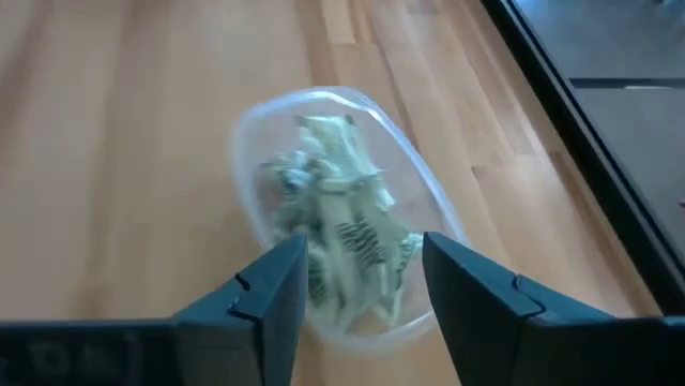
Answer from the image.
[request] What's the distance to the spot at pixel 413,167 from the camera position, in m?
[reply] That's 0.25 meters.
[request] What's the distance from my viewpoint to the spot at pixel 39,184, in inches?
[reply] Looks like 8 inches.
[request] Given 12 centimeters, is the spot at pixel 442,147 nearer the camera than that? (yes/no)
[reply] No
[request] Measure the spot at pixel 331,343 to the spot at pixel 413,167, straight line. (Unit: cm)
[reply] roughly 13 centimeters
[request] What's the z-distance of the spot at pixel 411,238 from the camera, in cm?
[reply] Roughly 19 centimeters.
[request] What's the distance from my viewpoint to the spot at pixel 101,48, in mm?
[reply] 264 millimeters or so.
